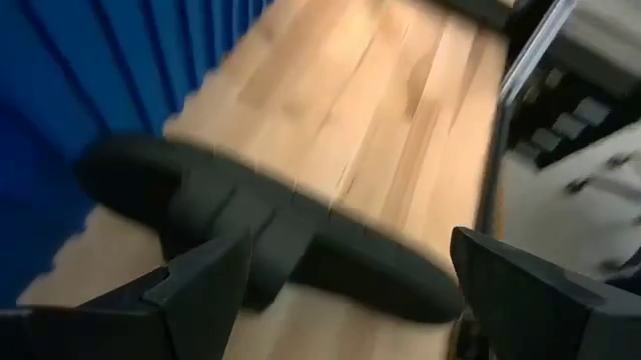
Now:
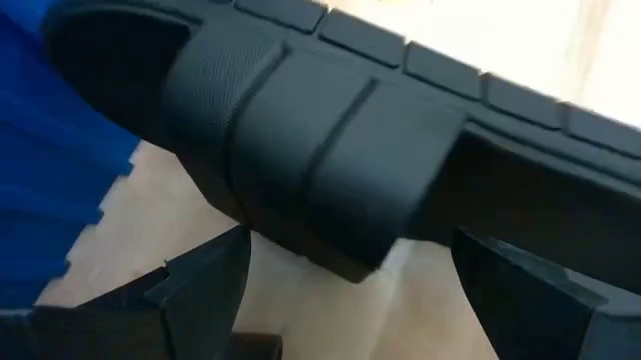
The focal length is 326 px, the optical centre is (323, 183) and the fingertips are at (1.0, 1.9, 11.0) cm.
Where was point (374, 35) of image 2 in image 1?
[277, 186]
